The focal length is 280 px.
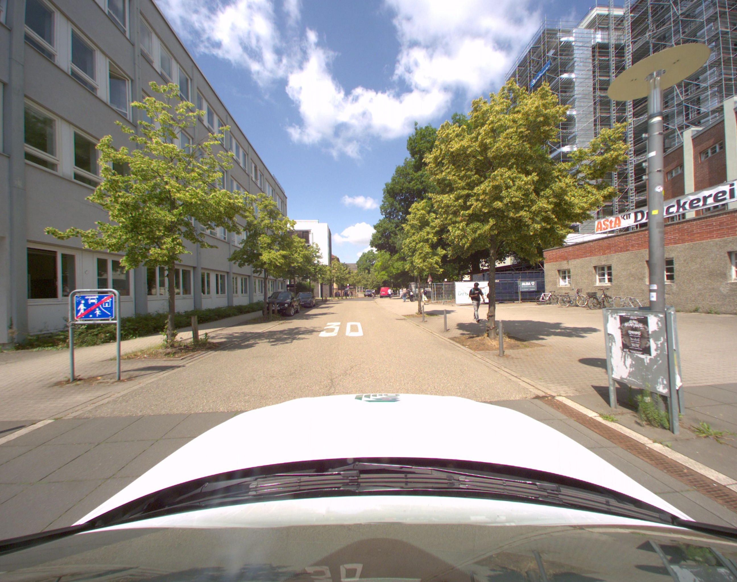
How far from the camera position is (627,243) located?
48.4 ft

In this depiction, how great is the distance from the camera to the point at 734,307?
35.0 ft

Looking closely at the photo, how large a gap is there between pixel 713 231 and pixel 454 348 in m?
13.1

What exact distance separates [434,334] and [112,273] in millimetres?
13115

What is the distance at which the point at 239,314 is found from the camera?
18351mm

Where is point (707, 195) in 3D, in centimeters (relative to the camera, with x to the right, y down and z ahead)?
(1419, -397, 1174)

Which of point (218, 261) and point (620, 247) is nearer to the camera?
point (620, 247)

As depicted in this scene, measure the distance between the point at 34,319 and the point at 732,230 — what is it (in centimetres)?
2465

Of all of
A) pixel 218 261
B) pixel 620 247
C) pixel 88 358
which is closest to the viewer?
pixel 88 358

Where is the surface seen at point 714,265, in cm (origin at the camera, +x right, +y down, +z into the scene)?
(1393, -95, 1128)

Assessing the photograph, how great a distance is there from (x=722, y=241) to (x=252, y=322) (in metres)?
20.7

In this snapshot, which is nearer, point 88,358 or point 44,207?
point 88,358

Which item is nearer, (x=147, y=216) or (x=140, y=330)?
(x=147, y=216)

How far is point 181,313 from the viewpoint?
13.2 meters

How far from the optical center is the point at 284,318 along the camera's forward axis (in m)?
16.0

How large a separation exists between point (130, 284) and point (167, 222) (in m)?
8.57

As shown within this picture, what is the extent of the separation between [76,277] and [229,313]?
7.46 metres

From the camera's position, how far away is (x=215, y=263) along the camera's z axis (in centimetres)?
1951

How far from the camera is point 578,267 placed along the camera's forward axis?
18.0 m

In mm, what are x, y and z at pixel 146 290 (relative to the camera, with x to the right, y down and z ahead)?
(-10413, 23, 12612)

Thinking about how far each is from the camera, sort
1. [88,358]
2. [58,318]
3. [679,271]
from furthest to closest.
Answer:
[679,271]
[58,318]
[88,358]

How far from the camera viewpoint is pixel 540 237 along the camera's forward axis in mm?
7061

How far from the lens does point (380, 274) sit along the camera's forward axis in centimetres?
5708
